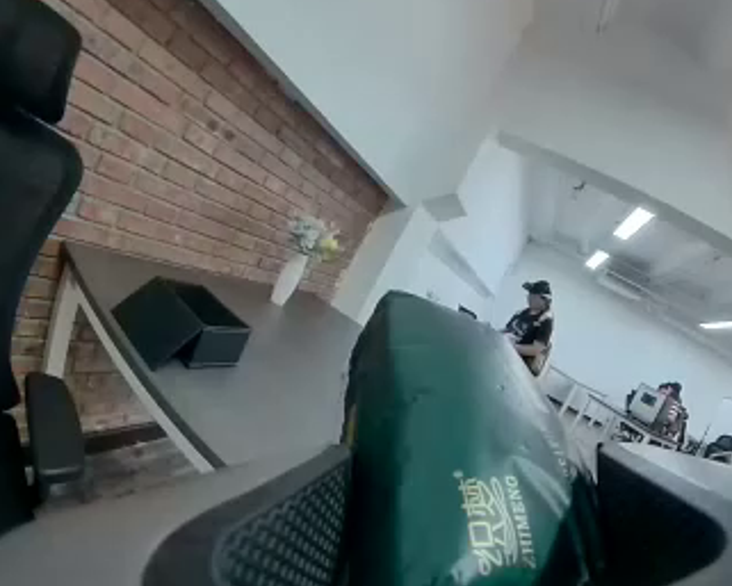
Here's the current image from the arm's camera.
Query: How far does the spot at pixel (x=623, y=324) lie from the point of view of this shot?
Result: Roughly 14.2 ft from the viewpoint.
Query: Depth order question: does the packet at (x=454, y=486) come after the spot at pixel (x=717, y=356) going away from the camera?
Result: Nope.
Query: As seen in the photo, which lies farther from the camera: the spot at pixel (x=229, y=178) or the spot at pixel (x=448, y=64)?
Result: The spot at pixel (x=448, y=64).
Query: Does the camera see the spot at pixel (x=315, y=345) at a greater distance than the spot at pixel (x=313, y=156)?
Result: Nope.
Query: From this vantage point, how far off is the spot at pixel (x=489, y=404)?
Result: About 0.3 ft.
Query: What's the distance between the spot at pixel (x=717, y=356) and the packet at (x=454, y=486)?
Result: About 21.4 ft apart.
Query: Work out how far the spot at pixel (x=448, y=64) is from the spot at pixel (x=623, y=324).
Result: Estimated: 16.2 ft.
